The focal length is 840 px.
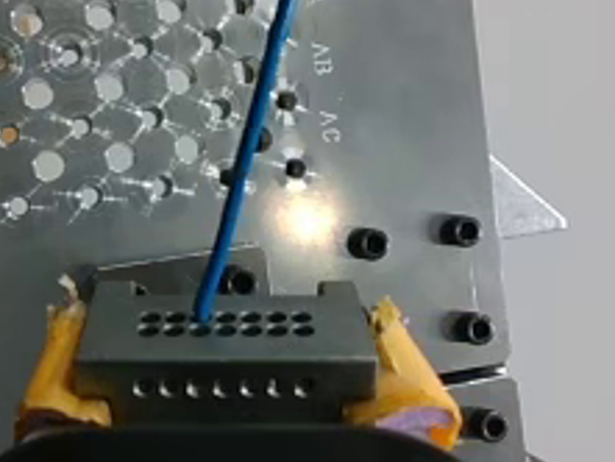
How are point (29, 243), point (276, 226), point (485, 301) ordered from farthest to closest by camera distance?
point (485, 301), point (276, 226), point (29, 243)

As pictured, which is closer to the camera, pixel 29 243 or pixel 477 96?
pixel 29 243

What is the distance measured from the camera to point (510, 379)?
270mm

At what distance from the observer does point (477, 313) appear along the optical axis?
0.870 ft

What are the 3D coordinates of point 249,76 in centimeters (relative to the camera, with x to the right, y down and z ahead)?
(-1.7, -4.6, 24.6)

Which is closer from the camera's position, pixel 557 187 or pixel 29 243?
pixel 29 243

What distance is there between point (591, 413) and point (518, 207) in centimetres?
8.2

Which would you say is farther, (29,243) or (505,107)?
(505,107)

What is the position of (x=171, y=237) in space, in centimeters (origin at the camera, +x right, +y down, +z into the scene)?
(-3.9, 0.2, 23.5)

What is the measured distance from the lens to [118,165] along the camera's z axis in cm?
23.0

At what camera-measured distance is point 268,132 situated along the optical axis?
0.24m

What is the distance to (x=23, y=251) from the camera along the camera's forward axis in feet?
0.73

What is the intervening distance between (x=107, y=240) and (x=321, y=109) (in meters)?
0.07

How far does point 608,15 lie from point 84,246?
7.39 inches

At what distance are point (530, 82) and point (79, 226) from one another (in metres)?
0.15

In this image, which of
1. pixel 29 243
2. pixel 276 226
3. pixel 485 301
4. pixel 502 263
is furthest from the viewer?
pixel 502 263

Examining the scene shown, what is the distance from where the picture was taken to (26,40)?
8.70 inches

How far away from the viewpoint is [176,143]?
0.23 metres

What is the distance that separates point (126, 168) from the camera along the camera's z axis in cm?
23.1

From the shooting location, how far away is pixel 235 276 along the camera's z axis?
0.767ft

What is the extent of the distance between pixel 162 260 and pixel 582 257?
14.8cm

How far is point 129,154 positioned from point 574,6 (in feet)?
0.51

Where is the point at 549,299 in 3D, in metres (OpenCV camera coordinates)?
(0.081, 0.023, 0.296)
